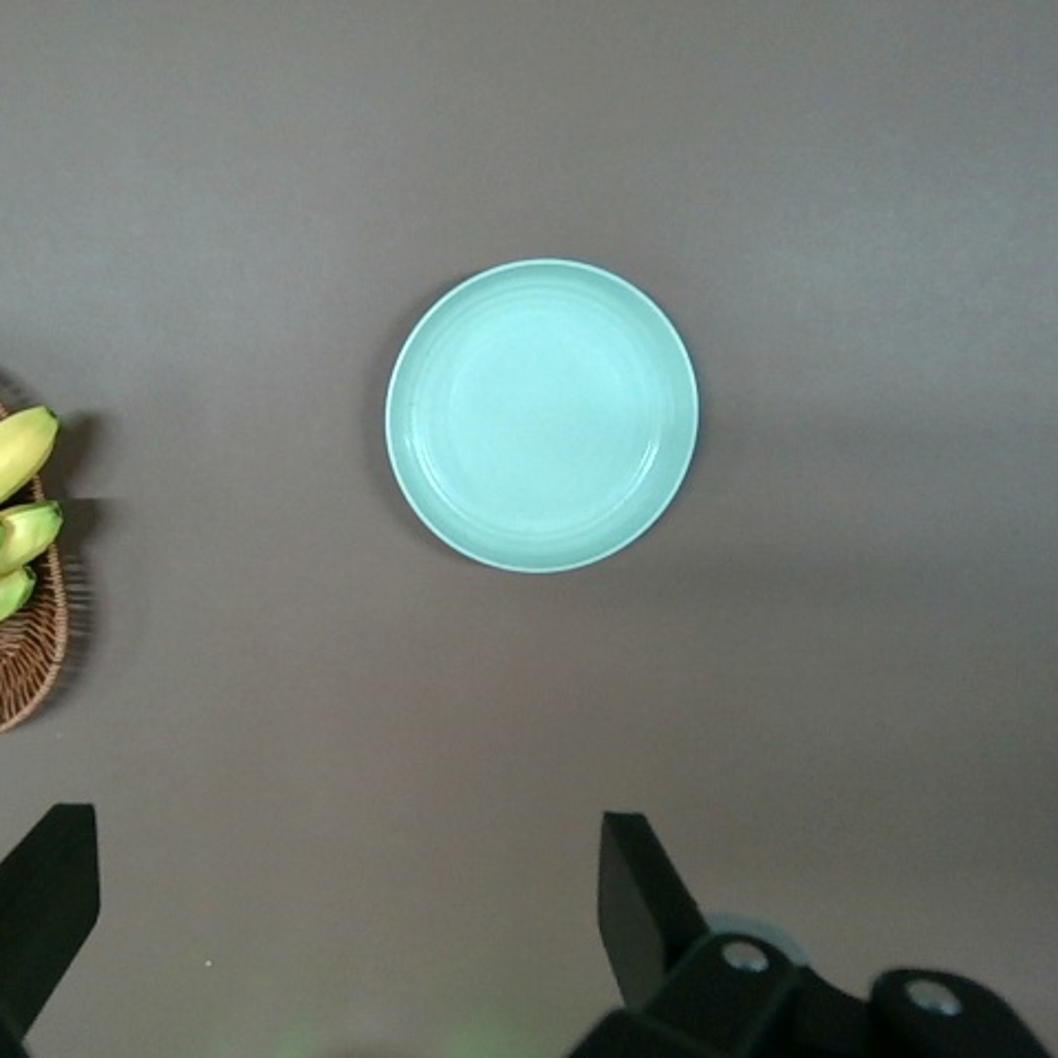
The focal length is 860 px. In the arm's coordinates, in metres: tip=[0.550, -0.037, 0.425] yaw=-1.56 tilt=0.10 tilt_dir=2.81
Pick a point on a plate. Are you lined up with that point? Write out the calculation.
Plate: at (541, 395)
Spot straight below the gripper: (409, 516)
Error right in the image ≈ 0.089 m
Error up in the image ≈ 0.079 m
Image right, in the arm's axes = (cos(yaw), sin(yaw)) = (cos(-1.56), sin(-1.56)) = (0.011, -1.000)
Image up, in the arm's axes = (-sin(yaw), cos(yaw)) = (1.000, 0.011)
Move = error right × image right + error up × image up = 0.089 × (0.011, -1.000) + 0.079 × (1.000, 0.011) = (0.080, -0.088) m
Goal = tip + move = (0.550, -0.037) + (0.080, -0.088) = (0.630, -0.125) m
Length of the move = √(0.080² + (-0.088)²) = 0.119 m
Lined up (within 0.02 m)? 0.119 ≥ 0.02, so no
